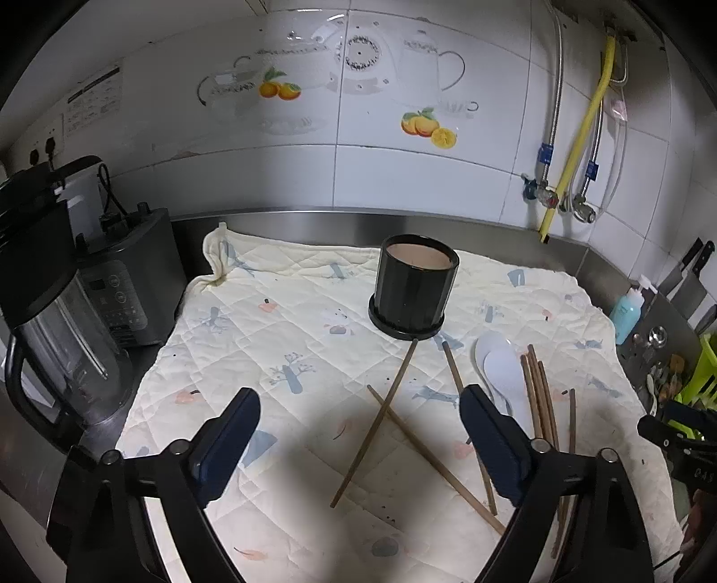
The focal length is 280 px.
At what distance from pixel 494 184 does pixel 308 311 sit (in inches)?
16.06

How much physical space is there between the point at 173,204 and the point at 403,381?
47.9 centimetres

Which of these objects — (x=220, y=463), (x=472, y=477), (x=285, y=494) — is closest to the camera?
(x=220, y=463)

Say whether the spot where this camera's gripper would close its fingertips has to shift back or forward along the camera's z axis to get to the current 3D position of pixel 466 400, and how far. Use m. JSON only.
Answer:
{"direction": "back", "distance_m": 0.030}

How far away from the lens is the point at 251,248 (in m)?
0.431

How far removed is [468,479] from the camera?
220 mm

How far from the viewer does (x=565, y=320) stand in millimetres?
429

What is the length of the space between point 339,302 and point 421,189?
0.788 feet

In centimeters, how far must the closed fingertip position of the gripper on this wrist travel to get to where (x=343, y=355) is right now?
21.0

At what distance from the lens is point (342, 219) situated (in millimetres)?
432

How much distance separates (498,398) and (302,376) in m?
0.238

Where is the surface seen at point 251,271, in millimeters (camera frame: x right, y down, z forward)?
(-185, -69, 447)

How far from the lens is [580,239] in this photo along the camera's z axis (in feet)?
1.718

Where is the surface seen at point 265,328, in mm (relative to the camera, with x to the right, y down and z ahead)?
(-127, 24, 360)

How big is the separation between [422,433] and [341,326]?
18.2 cm

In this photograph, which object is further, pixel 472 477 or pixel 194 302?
pixel 194 302

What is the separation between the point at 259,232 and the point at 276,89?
0.242 meters

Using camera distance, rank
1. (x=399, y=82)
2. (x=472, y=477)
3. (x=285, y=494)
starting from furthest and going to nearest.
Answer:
(x=399, y=82) → (x=472, y=477) → (x=285, y=494)

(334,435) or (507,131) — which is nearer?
(334,435)

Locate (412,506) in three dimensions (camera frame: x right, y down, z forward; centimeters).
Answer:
(4.7, 17.5, 19.9)

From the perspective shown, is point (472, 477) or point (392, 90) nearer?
point (472, 477)

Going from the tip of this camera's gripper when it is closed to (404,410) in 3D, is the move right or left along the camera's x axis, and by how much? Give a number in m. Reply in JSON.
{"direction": "right", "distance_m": 0.049}

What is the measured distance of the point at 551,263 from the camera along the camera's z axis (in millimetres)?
532

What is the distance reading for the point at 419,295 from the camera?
0.328 m

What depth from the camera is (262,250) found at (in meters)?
0.436

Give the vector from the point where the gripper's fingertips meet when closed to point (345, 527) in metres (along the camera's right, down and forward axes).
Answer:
(-0.012, 0.148, 0.052)

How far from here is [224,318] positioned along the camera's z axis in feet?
1.200
